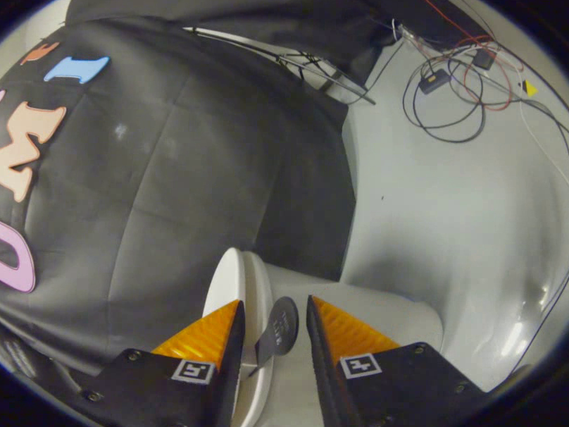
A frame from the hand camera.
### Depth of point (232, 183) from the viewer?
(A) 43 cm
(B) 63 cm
B

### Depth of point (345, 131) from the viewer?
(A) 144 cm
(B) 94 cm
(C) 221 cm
B

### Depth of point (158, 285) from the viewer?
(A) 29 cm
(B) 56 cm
B

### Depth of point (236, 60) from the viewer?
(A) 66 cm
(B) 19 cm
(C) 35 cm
A

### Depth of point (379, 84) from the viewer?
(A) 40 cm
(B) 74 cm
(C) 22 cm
B

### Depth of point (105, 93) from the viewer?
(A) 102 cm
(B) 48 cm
B

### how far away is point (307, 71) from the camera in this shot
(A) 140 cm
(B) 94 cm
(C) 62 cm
B

